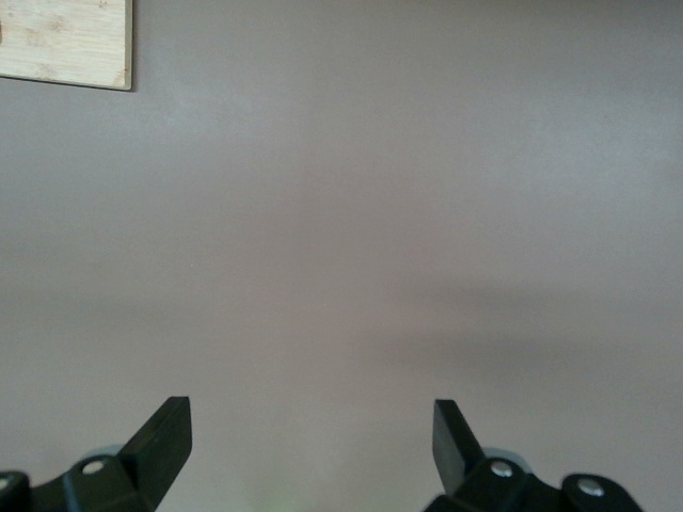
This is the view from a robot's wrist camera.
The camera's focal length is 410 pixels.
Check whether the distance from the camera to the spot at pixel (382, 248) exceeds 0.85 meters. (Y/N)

N

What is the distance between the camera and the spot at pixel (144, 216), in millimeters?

558 millimeters

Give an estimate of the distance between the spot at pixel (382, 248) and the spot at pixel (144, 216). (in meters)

0.327 meters

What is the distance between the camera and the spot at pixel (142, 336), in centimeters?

59.0 centimeters

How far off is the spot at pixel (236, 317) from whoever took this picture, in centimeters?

58.6 centimeters

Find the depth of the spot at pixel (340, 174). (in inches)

21.6 inches

